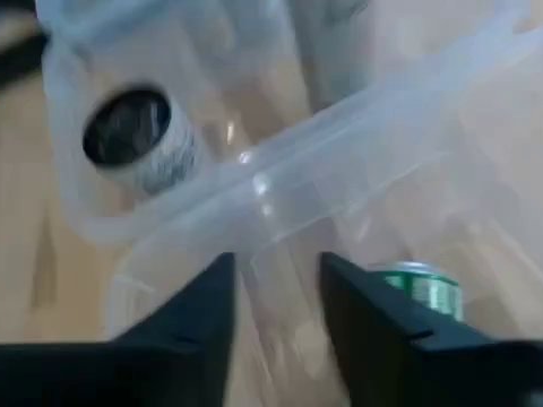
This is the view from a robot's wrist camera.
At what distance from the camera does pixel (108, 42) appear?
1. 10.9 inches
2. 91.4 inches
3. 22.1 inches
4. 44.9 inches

1. 10.9 inches

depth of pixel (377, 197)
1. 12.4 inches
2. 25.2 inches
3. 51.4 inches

1. 12.4 inches

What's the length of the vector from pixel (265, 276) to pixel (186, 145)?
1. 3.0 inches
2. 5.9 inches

2. 5.9 inches

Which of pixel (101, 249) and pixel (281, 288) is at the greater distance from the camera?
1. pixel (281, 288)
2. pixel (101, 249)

2. pixel (101, 249)

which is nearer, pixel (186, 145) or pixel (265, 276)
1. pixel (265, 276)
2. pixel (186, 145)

2. pixel (186, 145)

